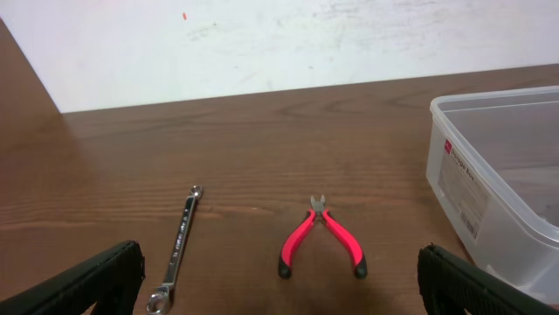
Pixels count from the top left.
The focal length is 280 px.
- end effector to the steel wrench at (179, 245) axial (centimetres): 15.9
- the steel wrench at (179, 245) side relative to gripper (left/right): left
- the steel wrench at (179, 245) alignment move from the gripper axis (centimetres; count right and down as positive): -10.9, 14.4
